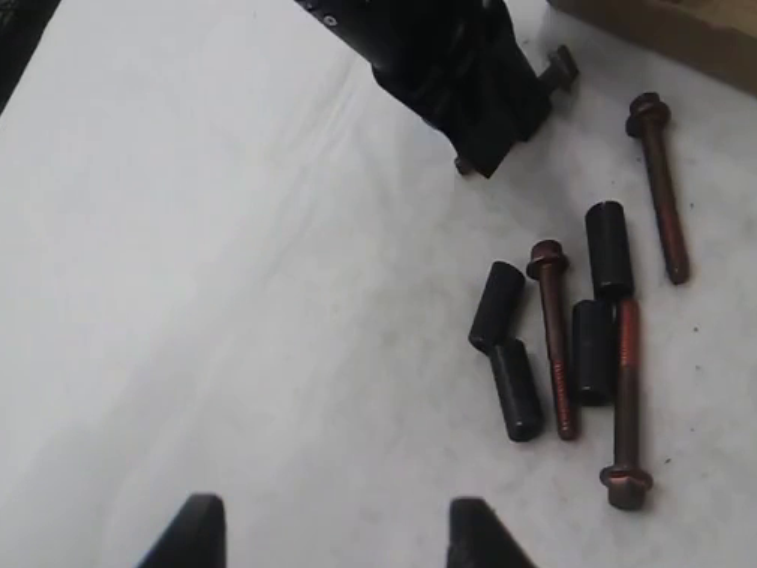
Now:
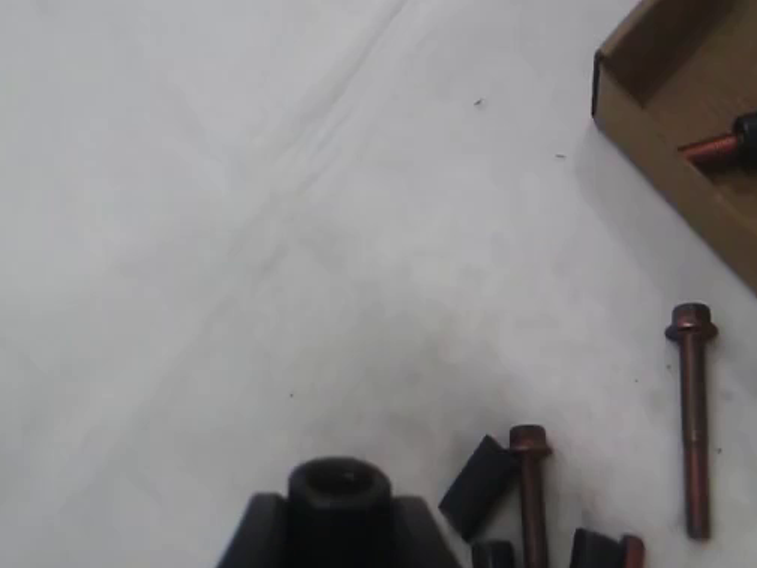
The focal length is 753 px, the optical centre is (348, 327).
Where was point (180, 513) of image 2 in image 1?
[265, 426]
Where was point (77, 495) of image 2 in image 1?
[184, 438]
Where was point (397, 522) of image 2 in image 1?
on the gripper
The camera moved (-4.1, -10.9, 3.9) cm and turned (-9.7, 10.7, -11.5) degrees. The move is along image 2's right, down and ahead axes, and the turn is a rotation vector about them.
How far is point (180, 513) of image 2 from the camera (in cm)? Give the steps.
In image 1: (265, 426)
Lens distortion: small
With the camera's turn undone = (265, 426) rotated by (9.7, -10.7, 11.5) degrees = (113, 266)
Disparity in y = 266 - 513 = -247 px
Pixels from centre = 266 - 327 = -61 px
Depth = (focal length × move down - pixels from centre × move ahead) / disparity = (753 × (-10.9) - (-61) × 3.9) / (-247) = (-8207.7 - (-237.9)) / (-247) = -7969.8 / (-247) = 32.3 cm
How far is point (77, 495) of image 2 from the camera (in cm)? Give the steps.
In image 1: (184, 438)
Lens distortion: small
With the camera's turn undone = (184, 438) rotated by (9.7, -10.7, 11.5) degrees = (24, 262)
Disparity in y = 262 - 495 = -233 px
Pixels from centre = 262 - 327 = -65 px
Depth = (focal length × move down - pixels from centre × move ahead) / disparity = (753 × (-10.9) - (-65) × 3.9) / (-233) = (-8207.7 - (-253.5)) / (-233) = -7954.2 / (-233) = 34.1 cm
